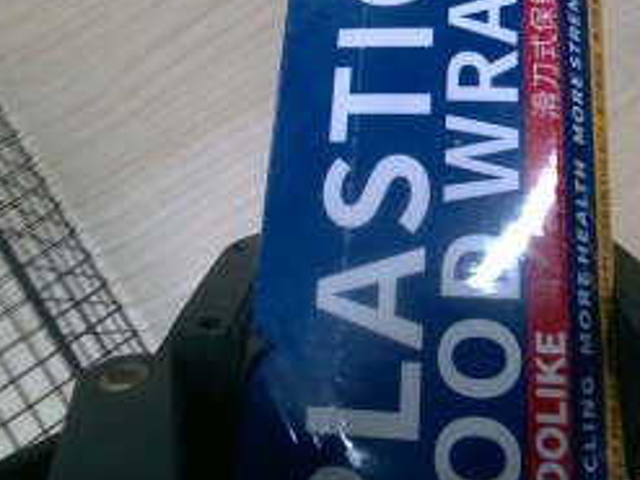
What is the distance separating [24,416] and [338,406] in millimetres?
223

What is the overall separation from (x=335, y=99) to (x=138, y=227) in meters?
0.19

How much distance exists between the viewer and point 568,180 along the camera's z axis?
0.07 metres

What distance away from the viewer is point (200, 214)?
0.26 meters

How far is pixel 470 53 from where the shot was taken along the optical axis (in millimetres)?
80

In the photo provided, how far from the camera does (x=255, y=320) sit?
0.08m

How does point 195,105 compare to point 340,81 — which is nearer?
point 340,81

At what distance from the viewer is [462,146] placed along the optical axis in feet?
0.25

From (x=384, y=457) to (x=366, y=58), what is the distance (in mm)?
55

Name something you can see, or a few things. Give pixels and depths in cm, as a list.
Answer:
- box [436, 247]: 7.5 cm

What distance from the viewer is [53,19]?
10.55 inches

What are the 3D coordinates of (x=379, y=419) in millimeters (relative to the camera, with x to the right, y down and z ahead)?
(8, 22, 70)

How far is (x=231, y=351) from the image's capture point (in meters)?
0.07

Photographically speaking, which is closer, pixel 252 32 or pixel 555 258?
pixel 555 258

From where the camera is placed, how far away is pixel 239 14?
267 mm

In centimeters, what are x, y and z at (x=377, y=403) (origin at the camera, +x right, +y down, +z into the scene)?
(0.7, 2.1, 7.1)

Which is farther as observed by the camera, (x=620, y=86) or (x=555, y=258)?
(x=620, y=86)

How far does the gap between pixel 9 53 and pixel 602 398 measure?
0.29 metres
